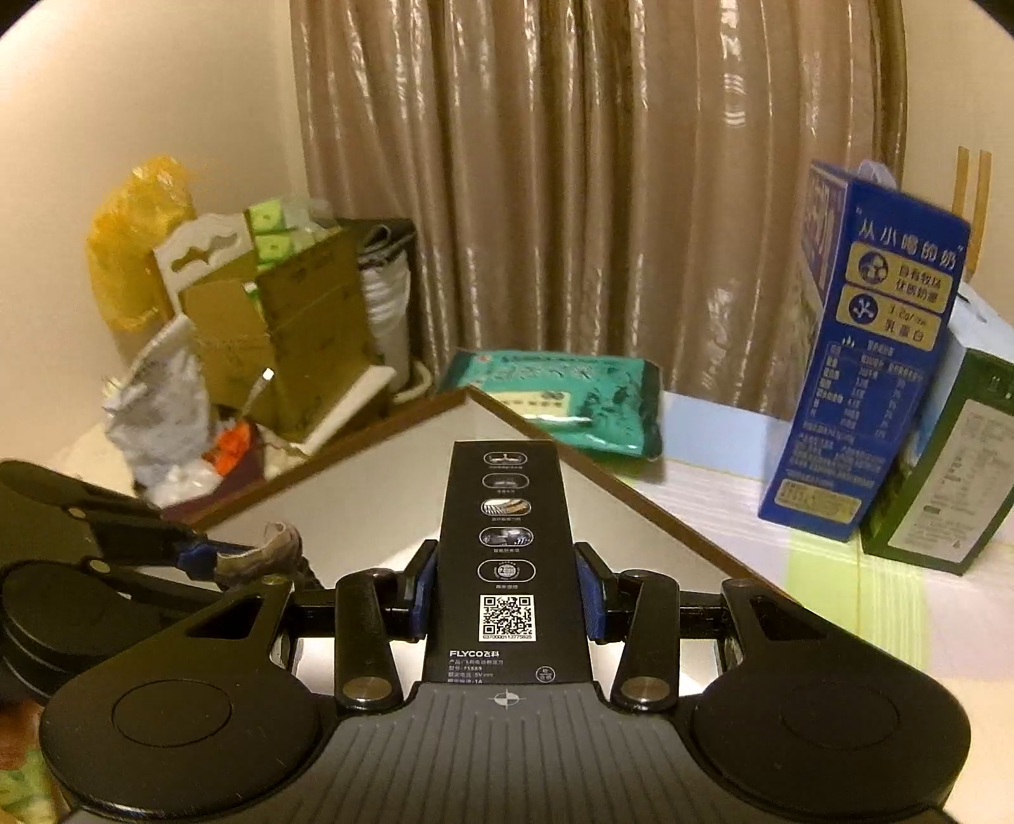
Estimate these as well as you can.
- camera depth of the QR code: 104 millimeters.
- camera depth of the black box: 120 millimeters.
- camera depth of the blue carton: 237 millimeters.
